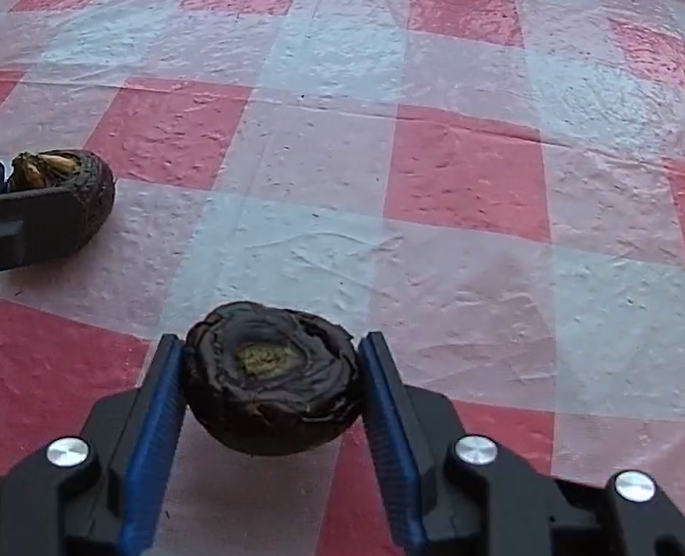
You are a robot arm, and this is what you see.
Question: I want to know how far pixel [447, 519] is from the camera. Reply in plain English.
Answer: Relative to the camera, pixel [447, 519] sits at a depth of 7.2cm.

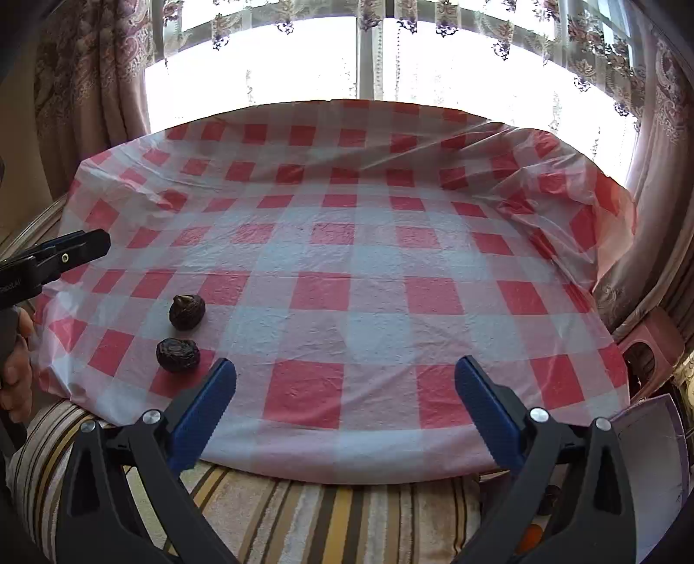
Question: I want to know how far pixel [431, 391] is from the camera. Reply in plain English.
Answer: Relative to the camera, pixel [431, 391] sits at a depth of 18.6cm.

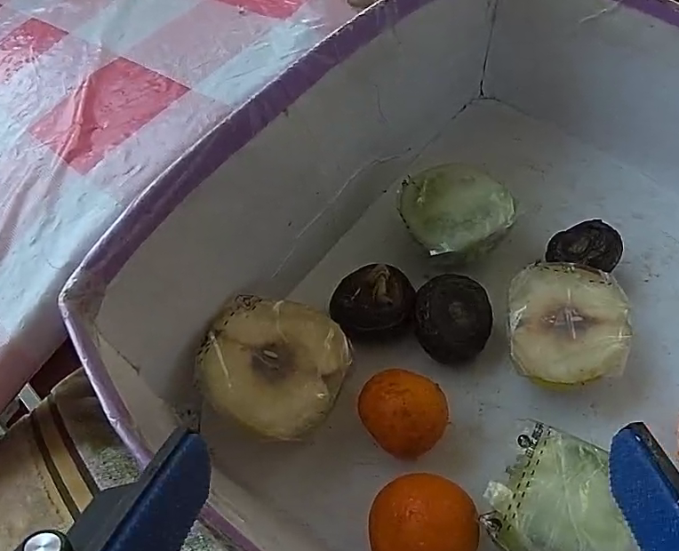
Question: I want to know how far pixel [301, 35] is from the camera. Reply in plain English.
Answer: Relative to the camera, pixel [301, 35] sits at a depth of 22.2cm.

